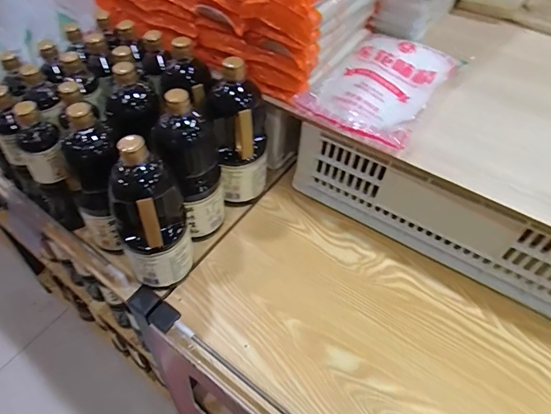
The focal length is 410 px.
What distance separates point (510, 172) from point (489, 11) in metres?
0.454

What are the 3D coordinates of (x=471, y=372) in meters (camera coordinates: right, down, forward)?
(0.278, 0.240, 0.653)

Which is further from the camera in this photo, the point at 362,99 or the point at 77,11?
the point at 77,11

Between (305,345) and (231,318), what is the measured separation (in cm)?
12.1

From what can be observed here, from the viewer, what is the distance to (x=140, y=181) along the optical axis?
0.546 meters

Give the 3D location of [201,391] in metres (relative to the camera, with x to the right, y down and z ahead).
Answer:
(-0.170, 0.415, 0.919)

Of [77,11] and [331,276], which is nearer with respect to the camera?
[331,276]

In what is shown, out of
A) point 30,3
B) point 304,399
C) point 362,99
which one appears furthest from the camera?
point 30,3

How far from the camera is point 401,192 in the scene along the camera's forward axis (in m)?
0.713

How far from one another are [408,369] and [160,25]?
735 millimetres

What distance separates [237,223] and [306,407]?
332 millimetres

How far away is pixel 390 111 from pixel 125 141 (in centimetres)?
42.7

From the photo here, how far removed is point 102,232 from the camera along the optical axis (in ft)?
2.217

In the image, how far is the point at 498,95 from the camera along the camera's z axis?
2.392 feet

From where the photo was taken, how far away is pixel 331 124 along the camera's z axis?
67.6 cm

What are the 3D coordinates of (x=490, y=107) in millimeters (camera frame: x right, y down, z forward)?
(338, -161, 711)

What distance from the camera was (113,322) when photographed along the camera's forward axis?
1001 millimetres

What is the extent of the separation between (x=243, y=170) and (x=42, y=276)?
3.782 ft

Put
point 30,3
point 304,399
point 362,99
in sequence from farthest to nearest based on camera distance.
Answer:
point 30,3, point 362,99, point 304,399

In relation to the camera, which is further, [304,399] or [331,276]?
[331,276]

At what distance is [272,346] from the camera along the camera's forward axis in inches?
25.14

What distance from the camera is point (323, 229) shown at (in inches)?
30.98

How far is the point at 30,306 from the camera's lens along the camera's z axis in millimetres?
1511
